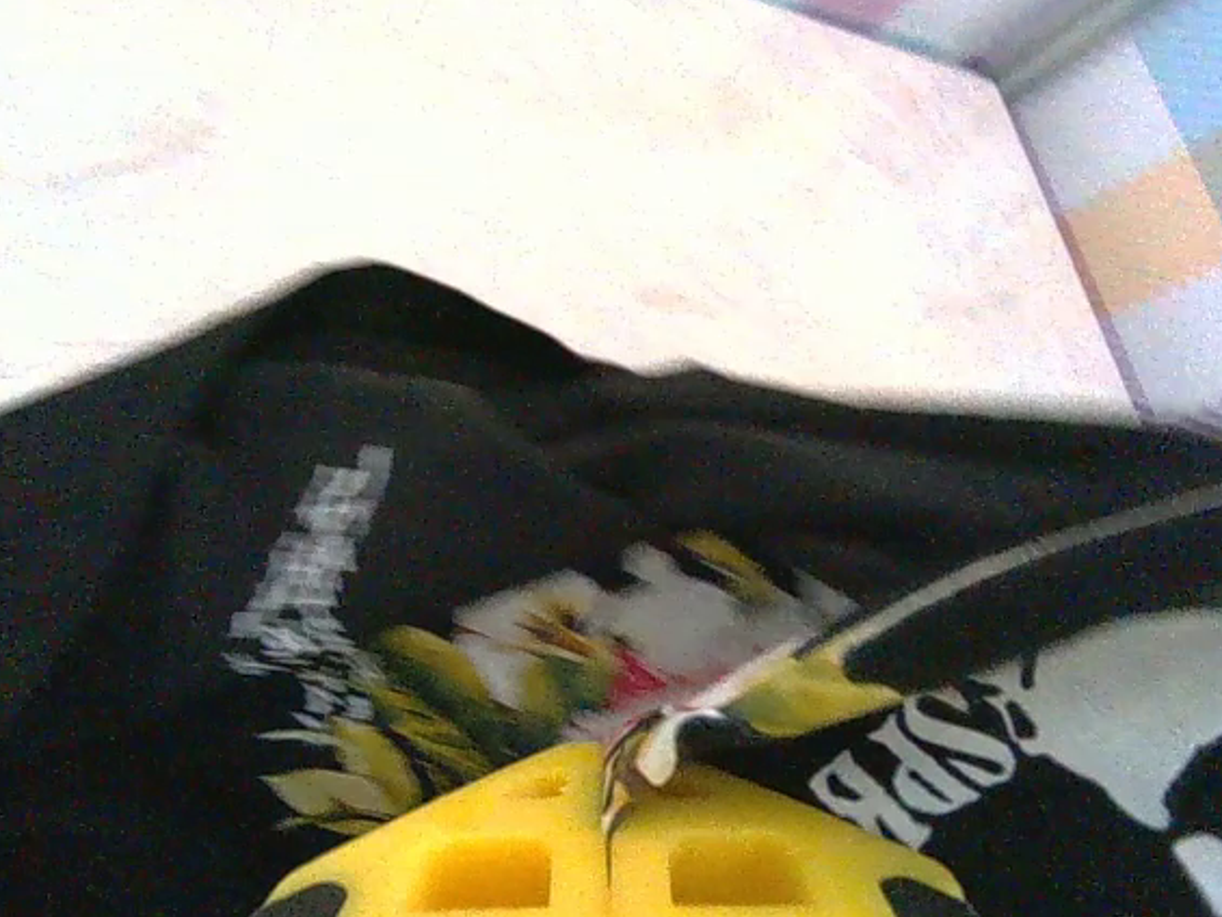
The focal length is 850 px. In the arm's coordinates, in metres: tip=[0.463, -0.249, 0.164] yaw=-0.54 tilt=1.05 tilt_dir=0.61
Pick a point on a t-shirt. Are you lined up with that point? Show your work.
T-shirt: pixel (141, 600)
Spot straight below the gripper: (609, 791)
Gap right in the picture ≈ -0.039 m
Gap up in the picture ≈ 0.043 m
Picture right, in the arm's axes = (cos(yaw), sin(yaw)) = (cos(-0.54), sin(-0.54)) = (0.858, -0.514)
Picture up, in the arm's axes = (-sin(yaw), cos(yaw)) = (0.514, 0.858)
Move = gap right · picture right + gap up · picture up = -0.039 · (0.858, -0.514) + 0.043 · (0.514, 0.858) = (-0.011, 0.057) m
Goal = tip + move = (0.463, -0.249) + (-0.011, 0.057) = (0.452, -0.192) m
Length of the move = √((-0.011)² + 0.057²) = 0.058 m
Lined up (within 0.02 m)? 0.058 ≥ 0.02, so no
